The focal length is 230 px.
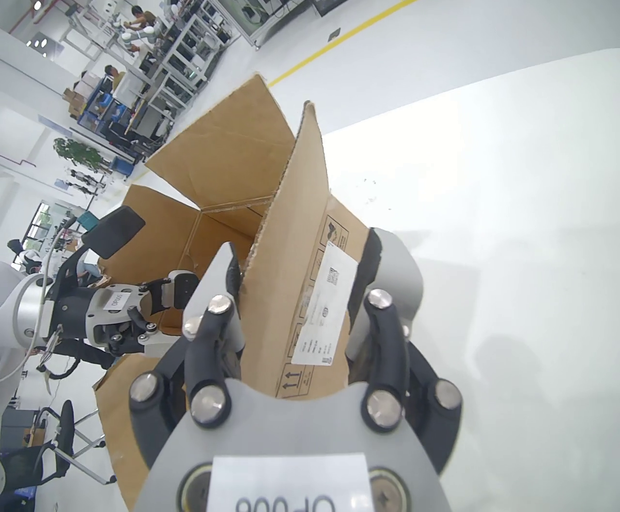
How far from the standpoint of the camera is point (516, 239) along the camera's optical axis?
0.252m

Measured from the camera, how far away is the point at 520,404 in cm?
20.5

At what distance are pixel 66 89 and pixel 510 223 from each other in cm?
681.3

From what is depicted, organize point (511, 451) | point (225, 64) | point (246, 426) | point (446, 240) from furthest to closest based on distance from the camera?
point (225, 64) → point (446, 240) → point (511, 451) → point (246, 426)

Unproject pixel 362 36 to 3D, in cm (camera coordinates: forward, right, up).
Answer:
(164.1, 44.8, 159.4)

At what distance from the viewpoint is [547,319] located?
21.3 cm

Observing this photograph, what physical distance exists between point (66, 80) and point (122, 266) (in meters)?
6.643

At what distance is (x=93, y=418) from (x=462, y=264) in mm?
3304

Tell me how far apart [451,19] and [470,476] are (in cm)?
193.4

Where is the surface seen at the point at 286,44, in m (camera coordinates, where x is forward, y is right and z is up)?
(2.467, -0.183, 2.271)

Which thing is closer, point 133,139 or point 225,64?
point 225,64

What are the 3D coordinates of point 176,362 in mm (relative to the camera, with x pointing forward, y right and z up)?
(72, -40, -36)

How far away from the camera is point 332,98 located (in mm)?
1625

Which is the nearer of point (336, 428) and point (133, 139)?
point (336, 428)

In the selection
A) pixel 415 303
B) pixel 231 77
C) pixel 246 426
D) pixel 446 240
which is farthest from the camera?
pixel 231 77

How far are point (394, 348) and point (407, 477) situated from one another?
0.098 ft

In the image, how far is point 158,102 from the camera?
4.550m

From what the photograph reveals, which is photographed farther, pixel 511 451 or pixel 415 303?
pixel 511 451

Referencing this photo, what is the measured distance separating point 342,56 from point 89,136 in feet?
17.987

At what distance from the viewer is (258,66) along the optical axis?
276.4cm

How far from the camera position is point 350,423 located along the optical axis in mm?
54

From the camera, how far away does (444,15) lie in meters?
1.215

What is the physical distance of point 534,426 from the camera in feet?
0.632
